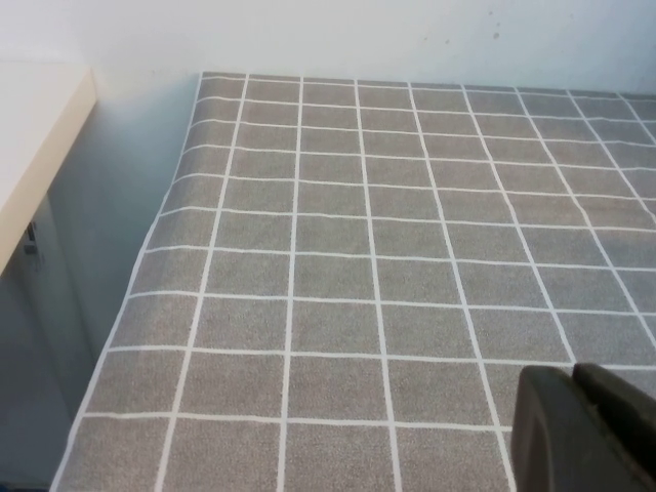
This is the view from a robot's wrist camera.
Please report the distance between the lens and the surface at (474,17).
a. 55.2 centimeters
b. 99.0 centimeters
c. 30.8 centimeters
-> a. 55.2 centimeters
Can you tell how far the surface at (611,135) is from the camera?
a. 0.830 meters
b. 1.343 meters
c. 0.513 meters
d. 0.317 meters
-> c. 0.513 meters
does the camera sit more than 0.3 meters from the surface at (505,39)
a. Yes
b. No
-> a. Yes
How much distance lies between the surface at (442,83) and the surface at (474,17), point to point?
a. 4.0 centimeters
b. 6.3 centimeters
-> b. 6.3 centimeters
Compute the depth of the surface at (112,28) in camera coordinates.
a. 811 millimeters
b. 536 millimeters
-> b. 536 millimeters
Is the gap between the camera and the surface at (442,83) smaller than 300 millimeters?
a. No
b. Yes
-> a. No
